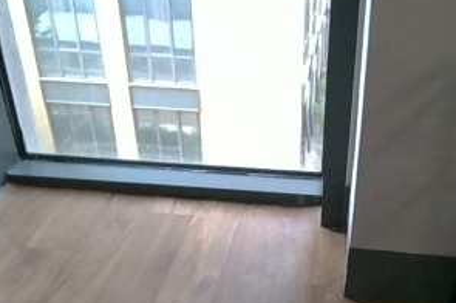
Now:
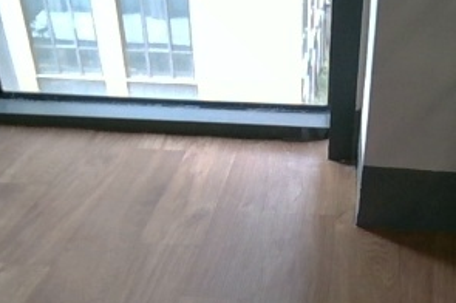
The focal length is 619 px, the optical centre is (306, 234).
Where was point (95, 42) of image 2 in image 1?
[97, 44]
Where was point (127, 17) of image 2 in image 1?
[130, 19]
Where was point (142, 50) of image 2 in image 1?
[145, 54]
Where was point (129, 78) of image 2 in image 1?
[131, 82]
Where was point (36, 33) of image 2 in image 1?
[39, 34]
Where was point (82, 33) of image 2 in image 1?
[85, 34]
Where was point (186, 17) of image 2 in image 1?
[188, 20]
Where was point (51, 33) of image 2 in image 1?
[54, 35]
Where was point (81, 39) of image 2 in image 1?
[83, 40]
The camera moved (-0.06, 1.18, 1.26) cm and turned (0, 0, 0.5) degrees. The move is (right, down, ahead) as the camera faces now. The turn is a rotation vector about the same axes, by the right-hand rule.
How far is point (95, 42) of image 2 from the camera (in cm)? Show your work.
In image 1: (97, 44)
Lens distortion: small
Corrected for the turn = (97, 44) rotated by (0, 0, -0.5) degrees = (95, 46)
Disparity in y = 46 − 42 = 4 px, too small to triangulate
Depth ≈ 151.6 cm
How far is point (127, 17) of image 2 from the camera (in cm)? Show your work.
In image 1: (130, 19)
Lens distortion: small
Corrected for the turn = (130, 19) rotated by (0, 0, -0.5) degrees = (128, 21)
Disparity in y = 21 − 17 = 4 px, too small to triangulate
Depth ≈ 146.8 cm
